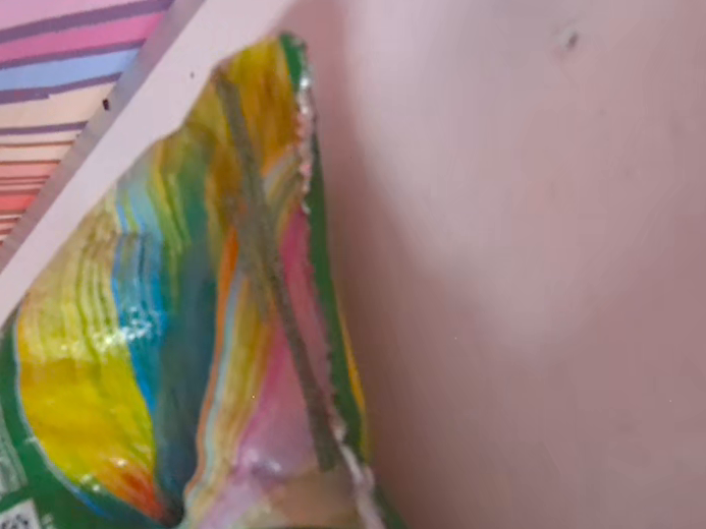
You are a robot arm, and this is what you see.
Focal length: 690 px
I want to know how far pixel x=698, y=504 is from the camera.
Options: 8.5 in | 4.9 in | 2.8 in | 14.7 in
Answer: 2.8 in
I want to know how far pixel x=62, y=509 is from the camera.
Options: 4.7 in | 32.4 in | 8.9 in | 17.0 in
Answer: 4.7 in
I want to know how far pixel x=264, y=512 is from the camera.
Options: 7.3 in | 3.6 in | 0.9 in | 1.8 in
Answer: 3.6 in
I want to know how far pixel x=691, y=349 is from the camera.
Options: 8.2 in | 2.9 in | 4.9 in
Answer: 2.9 in
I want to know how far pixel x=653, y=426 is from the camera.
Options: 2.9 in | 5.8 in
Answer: 2.9 in
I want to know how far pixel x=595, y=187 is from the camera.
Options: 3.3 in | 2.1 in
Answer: 3.3 in
